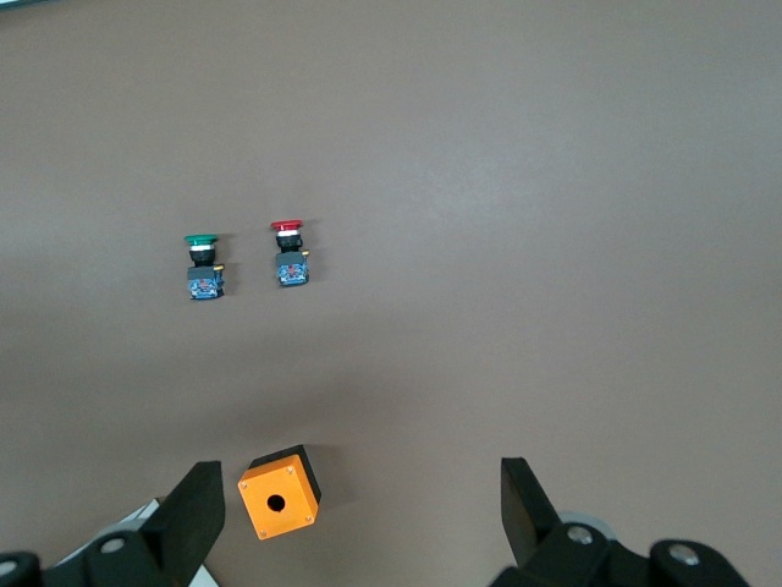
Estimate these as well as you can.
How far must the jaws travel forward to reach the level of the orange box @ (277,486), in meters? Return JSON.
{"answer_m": 0.377}

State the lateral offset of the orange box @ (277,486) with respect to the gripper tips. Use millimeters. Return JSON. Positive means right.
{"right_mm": -124}

